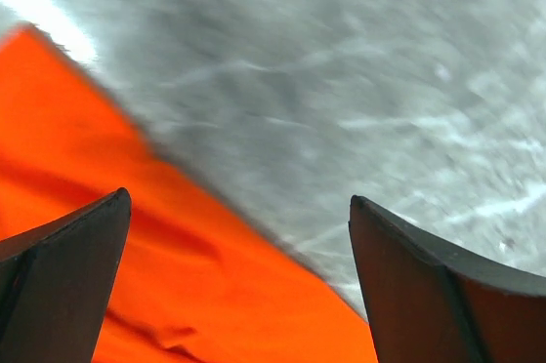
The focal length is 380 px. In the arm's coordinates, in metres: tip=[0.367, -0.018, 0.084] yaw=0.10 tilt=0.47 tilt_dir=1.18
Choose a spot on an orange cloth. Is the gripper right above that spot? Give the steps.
Orange cloth: at (212, 309)
Going straight down, the gripper lands at: (213, 130)
Gap right in the image ≈ -0.007 m
Gap up in the image ≈ -0.134 m
Image right, in the arm's axes = (cos(yaw), sin(yaw)) = (cos(0.10), sin(0.10)) = (0.995, 0.100)
Image up, in the arm's axes = (-sin(yaw), cos(yaw)) = (-0.100, 0.995)
Move = gap right × image right + gap up × image up = -0.007 × (0.995, 0.100) + (-0.134) × (-0.100, 0.995) = (0.006, -0.134) m
Target = tip + move = (0.367, -0.018) + (0.006, -0.134) = (0.373, -0.152) m
Length of the move = √(0.006² + (-0.134)²) = 0.134 m
Lined up (within 0.02 m)? 0.134 ≥ 0.02, so no
